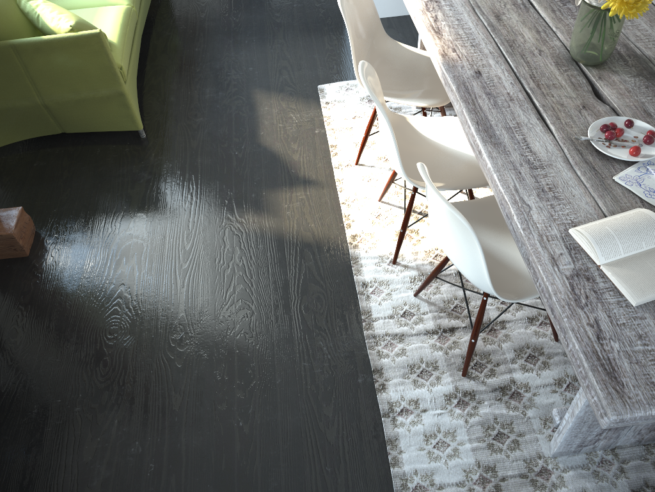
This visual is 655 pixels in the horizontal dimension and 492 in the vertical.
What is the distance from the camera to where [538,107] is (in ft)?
5.89

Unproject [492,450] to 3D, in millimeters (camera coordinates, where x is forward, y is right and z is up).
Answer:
(1853, 538, -665)

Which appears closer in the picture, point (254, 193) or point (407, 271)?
point (407, 271)

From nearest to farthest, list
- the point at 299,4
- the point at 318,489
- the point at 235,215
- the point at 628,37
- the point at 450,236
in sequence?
1. the point at 450,236
2. the point at 318,489
3. the point at 628,37
4. the point at 235,215
5. the point at 299,4

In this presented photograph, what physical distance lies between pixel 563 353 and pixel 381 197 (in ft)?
3.37

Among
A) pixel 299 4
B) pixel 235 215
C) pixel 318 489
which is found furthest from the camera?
pixel 299 4

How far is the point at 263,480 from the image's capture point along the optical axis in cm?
183

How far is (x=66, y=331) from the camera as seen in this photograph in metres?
2.27

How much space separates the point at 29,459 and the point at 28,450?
3 cm

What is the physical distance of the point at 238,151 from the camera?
2.98 meters

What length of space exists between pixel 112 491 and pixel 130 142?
188 centimetres

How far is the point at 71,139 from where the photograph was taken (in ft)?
10.3

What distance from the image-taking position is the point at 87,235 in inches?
103

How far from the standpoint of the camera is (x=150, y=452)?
6.29ft

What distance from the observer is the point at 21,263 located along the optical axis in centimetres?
253

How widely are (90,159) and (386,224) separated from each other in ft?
5.33

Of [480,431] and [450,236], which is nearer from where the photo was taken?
[450,236]

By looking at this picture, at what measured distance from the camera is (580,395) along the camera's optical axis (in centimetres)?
157

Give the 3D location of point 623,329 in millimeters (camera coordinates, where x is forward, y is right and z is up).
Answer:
(1236, 645, -182)

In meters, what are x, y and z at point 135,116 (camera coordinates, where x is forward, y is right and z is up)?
(3.01, -1.02, 0.69)

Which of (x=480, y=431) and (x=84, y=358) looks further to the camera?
(x=84, y=358)

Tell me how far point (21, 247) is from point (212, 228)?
2.74 ft

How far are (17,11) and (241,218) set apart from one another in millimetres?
1519
